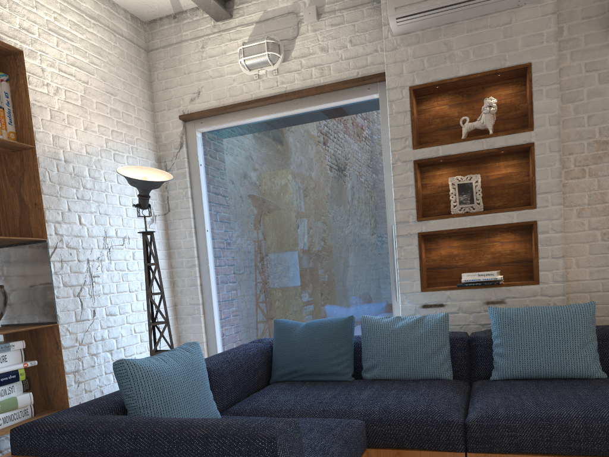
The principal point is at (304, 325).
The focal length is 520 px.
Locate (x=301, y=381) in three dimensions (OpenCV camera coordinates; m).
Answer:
(-0.02, 0.34, 3.13)

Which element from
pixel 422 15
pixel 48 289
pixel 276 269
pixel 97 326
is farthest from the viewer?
pixel 276 269

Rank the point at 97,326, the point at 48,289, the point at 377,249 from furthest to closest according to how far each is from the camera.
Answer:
the point at 377,249, the point at 97,326, the point at 48,289

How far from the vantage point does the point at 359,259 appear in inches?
144

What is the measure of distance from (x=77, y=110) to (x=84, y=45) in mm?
454

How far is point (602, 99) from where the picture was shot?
9.76ft

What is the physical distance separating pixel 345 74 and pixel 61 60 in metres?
1.77

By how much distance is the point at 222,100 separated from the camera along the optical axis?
3764mm

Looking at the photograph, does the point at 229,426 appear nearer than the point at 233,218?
Yes

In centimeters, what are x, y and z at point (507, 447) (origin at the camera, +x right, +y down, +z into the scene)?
(85, 52, 218)

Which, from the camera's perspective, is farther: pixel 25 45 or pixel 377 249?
pixel 377 249

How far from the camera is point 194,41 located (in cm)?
378

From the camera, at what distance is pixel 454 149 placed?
3112 mm

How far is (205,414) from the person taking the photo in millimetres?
2236

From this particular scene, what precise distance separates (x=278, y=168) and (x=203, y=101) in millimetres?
753

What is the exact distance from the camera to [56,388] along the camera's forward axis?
2524mm

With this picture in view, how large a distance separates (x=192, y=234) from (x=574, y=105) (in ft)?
8.80

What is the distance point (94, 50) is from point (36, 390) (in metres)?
2.26

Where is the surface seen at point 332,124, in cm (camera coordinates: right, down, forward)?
(19, -140, 361)

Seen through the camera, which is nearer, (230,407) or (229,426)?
(229,426)

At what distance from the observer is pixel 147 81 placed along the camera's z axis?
12.8ft

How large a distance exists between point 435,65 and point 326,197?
1075 millimetres

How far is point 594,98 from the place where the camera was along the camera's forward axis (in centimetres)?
299
